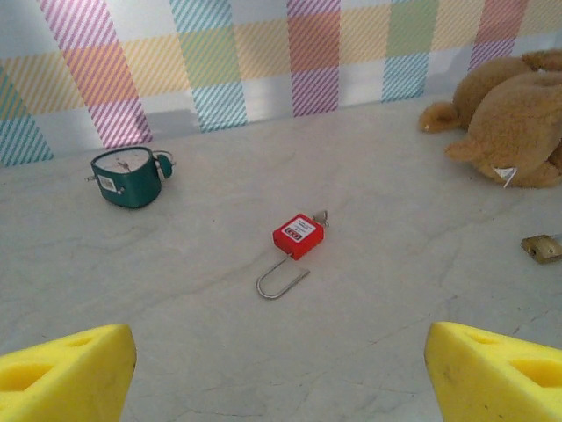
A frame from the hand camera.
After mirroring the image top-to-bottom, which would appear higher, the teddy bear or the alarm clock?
the alarm clock
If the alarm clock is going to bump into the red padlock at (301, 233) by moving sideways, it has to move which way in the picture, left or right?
right
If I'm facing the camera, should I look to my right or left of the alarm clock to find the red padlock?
left
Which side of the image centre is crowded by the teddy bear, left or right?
right
